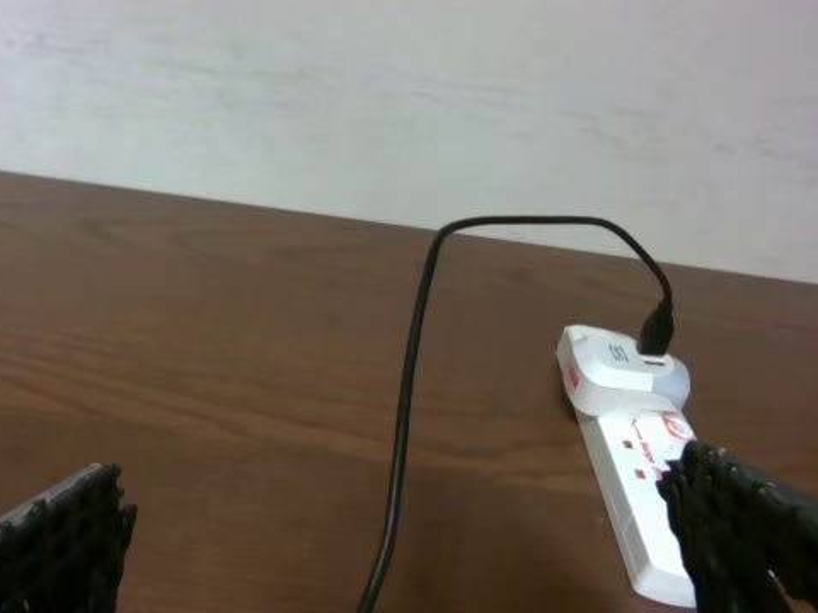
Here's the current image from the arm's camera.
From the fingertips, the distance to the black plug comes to 290 mm.
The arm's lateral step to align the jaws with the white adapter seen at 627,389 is 144 mm right.
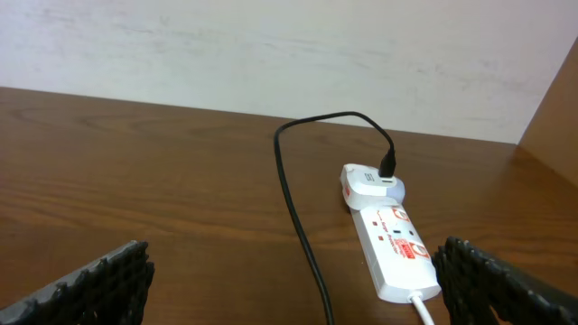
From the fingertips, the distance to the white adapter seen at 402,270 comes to 232 mm.
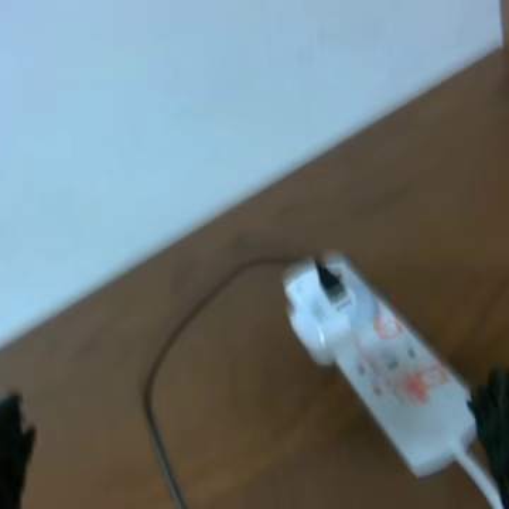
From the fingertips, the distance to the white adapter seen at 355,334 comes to 294 mm.
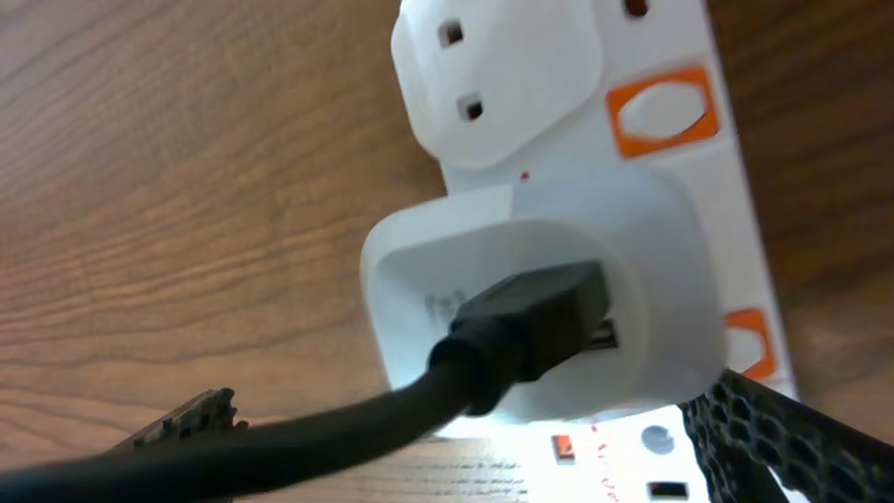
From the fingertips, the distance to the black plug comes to 55 mm.
